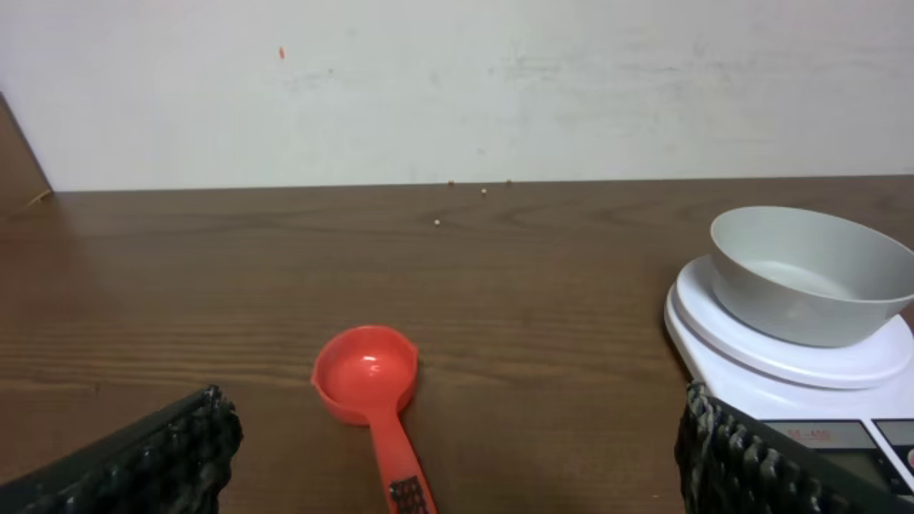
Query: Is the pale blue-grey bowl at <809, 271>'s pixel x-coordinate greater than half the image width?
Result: Yes
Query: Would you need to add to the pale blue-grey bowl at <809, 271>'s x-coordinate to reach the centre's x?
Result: No
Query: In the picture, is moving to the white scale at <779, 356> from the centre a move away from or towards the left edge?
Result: Away from
